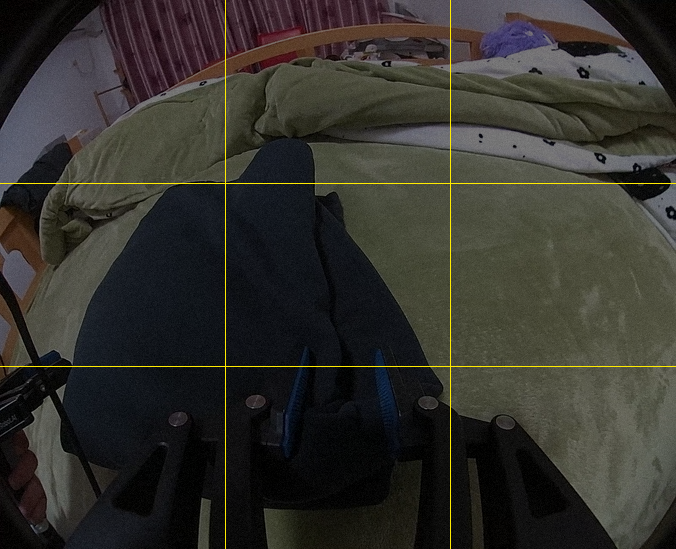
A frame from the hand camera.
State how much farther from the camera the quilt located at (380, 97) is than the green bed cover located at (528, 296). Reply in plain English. 6.1 inches behind.
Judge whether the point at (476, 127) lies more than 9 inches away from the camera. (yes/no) Yes
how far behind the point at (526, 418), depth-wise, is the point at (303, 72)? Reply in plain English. About 10.3 inches.
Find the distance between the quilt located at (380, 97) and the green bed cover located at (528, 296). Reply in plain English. 13.2 inches
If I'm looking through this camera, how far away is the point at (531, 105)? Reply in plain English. Somewhere near 10.0 inches.
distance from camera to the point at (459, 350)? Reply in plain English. Roughly 5.7 inches.
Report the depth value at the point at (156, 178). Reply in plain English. The camera is 17.7 inches from the point at (156, 178).
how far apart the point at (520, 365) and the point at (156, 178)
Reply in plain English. approx 27.4 inches
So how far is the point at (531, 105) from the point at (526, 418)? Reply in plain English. Roughly 17.4 inches.
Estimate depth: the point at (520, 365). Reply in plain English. Estimated at 5.0 inches.
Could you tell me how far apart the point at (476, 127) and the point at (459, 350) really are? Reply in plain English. roughly 13.4 inches
